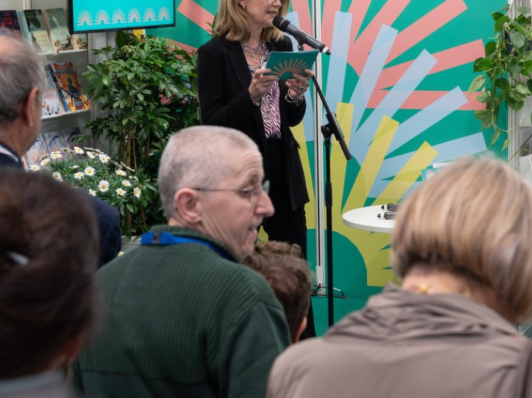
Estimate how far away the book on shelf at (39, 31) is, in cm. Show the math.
Edges: (31, 9), (47, 53)
True size: about 25.6 cm
Apparent size = sqrt((47 - 31)^2 + (53 - 9)^2) = 47 px
Focal length: about 990 px
Distance from the camera = focal length * true size / apparent size = 990 * 25.6 / 47 = 539.2 cm
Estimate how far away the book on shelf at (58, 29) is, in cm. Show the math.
Edges: (53, 8), (63, 50)
True size: about 24.4 cm
Apparent size = sqrt((63 - 53)^2 + (50 - 8)^2) = 43 px
Distance from the camera = focal length * true size / apparent size = 990 * 24.4 / 43 = 561.8 cm
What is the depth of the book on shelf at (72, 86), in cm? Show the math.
Edges: (60, 63), (79, 110)
True size: about 29.0 cm
Apparent size = sqrt((79 - 60)^2 + (110 - 63)^2) = 51 px
Distance from the camera = focal length * true size / apparent size = 990 * 29.0 / 51 = 562.9 cm
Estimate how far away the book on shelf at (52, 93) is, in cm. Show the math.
Edges: (46, 69), (46, 117)
True size: about 27.0 cm
Apparent size = 117 - 69 = 48 px
Distance from the camera = focal length * true size / apparent size = 990 * 27.0 / 48 = 556.9 cm
